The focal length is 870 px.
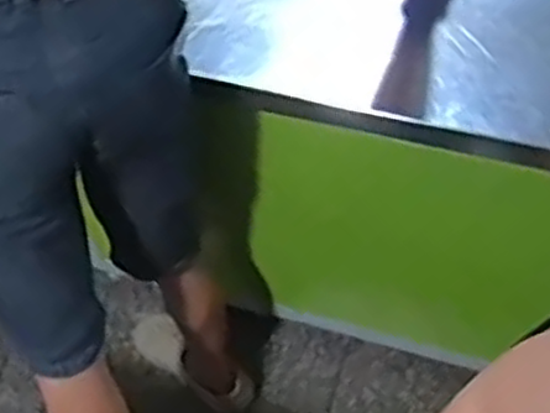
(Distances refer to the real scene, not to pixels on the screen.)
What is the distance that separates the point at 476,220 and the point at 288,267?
1.207 feet

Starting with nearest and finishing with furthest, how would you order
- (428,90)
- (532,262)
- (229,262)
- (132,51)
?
(132,51) < (428,90) < (532,262) < (229,262)

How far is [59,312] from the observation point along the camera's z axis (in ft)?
3.467

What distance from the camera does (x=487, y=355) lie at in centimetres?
135.4

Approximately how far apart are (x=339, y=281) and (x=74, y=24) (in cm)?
66.5

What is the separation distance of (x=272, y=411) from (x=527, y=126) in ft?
2.340

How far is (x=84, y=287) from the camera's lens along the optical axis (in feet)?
3.538

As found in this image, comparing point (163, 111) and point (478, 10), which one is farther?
point (478, 10)

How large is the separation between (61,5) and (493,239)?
60.5 centimetres

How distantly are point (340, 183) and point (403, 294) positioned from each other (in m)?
0.262

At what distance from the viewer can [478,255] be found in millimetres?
1154

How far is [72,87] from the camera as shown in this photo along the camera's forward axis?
0.807 meters

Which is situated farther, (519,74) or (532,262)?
(532,262)

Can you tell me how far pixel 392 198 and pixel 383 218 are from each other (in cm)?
5.3

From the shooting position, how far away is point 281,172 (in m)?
1.167

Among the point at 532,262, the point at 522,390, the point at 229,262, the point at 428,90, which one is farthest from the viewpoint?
the point at 229,262

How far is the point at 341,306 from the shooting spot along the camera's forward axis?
4.637 feet

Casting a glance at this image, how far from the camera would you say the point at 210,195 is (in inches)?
48.72

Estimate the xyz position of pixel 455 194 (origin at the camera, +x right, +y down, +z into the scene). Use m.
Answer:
(0.222, -0.014, 1.058)

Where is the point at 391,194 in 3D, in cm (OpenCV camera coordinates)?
(15.0, -1.5, 111.6)

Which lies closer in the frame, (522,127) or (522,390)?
(522,390)

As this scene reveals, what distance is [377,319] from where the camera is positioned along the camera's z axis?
1417 millimetres

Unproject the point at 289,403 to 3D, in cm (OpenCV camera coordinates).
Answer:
(2.9, 36.2, 160.0)
